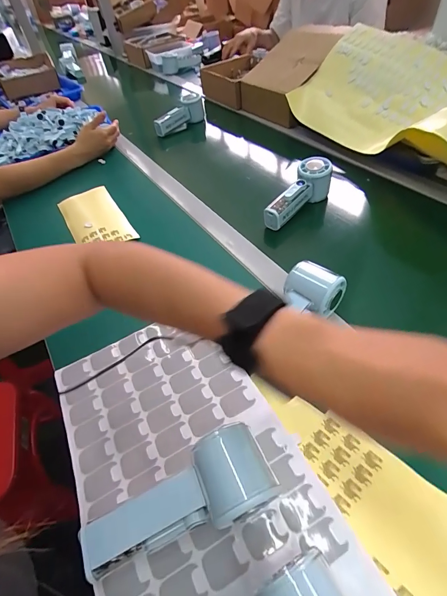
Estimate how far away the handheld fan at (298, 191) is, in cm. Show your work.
Edges: (328, 159), (274, 231)
Real span: about 15.9 cm
Span in pixels = sqrt((328 - 274)^2 + (231 - 159)^2) = 90 px
Focal length: about 330 px
Depth = focal length * real span / span in pixels = 330 * 15.9 / 90 = 58.3 cm
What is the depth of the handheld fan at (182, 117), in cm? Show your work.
Edges: (154, 125), (203, 103)
Real span: about 14.6 cm
Span in pixels = sqrt((203 - 154)^2 + (125 - 103)^2) = 54 px
Depth = focal length * real span / span in pixels = 330 * 14.6 / 54 = 89.2 cm
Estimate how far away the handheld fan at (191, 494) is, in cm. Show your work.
Edges: (84, 563), (263, 453)
Real span: about 16.8 cm
Span in pixels = sqrt((263 - 84)^2 + (563 - 453)^2) = 210 px
Depth = focal length * real span / span in pixels = 330 * 16.8 / 210 = 26.4 cm
